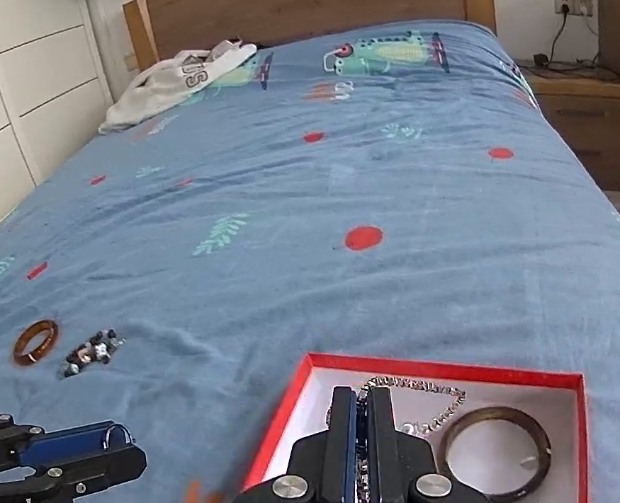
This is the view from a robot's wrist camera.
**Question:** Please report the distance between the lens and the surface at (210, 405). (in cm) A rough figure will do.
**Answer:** 34

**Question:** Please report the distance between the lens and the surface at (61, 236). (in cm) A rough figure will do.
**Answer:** 73

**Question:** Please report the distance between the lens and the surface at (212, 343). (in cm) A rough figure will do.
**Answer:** 41

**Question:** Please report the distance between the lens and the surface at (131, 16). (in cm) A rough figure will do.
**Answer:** 171

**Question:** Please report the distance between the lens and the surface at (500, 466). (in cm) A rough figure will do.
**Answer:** 24

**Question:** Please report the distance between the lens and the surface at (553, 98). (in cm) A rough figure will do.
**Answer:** 124

